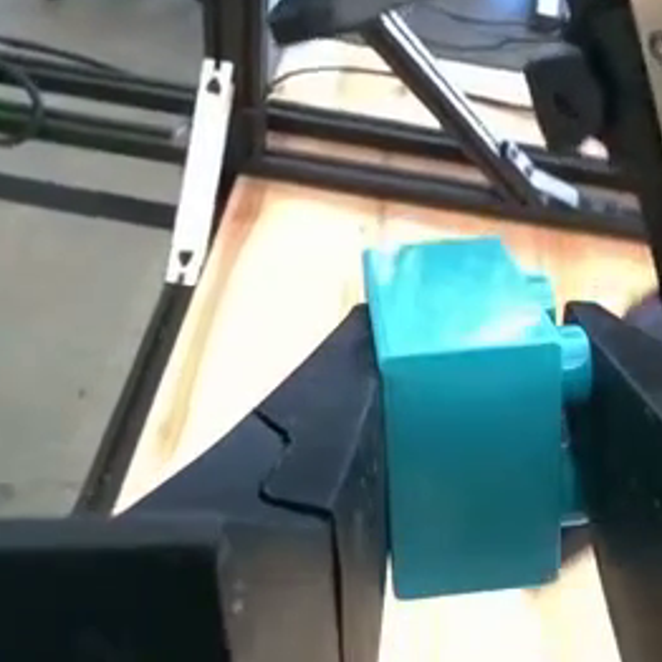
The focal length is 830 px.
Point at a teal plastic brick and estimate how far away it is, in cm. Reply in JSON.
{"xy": [471, 410], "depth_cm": 8.4}
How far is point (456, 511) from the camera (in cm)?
8.7
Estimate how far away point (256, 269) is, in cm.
58.1
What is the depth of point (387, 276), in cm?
9.7
